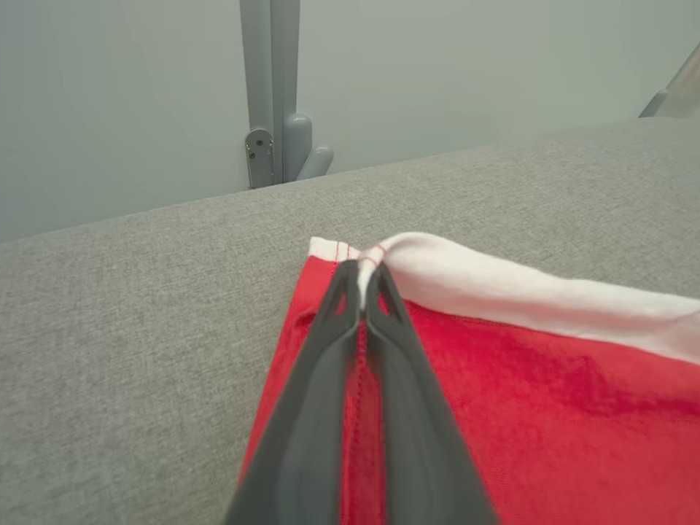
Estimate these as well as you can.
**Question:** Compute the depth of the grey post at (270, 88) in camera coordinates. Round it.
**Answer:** About 17in.

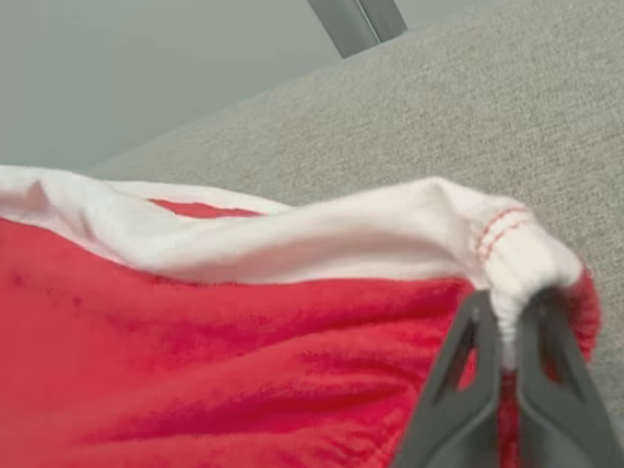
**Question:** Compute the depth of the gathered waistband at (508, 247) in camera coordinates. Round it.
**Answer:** About 4in.

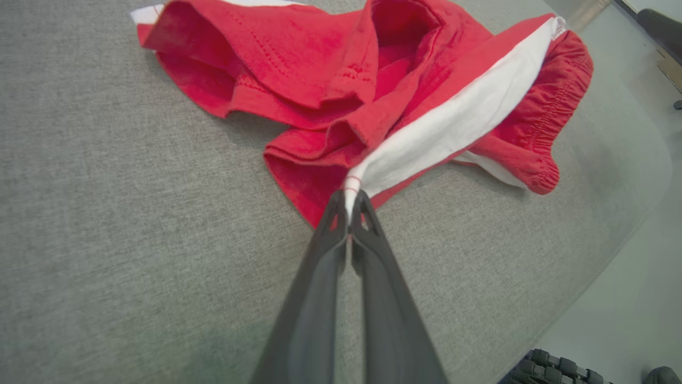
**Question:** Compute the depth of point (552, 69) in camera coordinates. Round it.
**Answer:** About 7in.

